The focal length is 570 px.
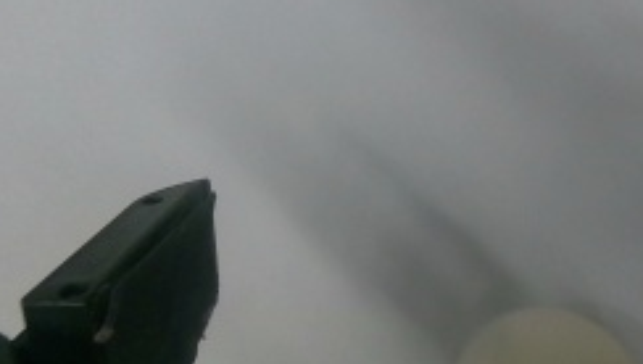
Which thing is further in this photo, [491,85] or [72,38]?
[72,38]

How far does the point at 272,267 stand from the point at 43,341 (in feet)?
0.338

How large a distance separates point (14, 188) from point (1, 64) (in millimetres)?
39

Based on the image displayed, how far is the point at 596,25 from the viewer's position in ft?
0.481

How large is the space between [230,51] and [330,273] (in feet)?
0.229

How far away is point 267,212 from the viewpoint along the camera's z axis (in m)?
0.160

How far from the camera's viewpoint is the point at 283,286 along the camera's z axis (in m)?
0.156

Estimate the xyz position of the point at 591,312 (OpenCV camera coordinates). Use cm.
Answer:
(6.8, 3.3, 13.7)

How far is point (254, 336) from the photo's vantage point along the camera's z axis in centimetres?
15.6

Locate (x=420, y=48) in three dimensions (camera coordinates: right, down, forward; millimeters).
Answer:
(27, -37, 156)

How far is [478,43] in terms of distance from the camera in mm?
153

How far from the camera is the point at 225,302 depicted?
15.9cm

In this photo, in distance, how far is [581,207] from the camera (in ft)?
0.464

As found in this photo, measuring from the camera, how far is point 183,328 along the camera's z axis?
0.242ft

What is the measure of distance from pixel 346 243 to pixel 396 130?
3.3 cm

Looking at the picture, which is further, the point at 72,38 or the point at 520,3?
the point at 72,38

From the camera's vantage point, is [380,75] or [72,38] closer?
[380,75]

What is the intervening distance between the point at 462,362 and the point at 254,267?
0.198 feet

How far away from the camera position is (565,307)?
139 mm

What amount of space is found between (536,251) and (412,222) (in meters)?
0.033

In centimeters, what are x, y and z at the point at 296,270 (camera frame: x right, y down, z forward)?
(-0.6, 2.4, 15.6)
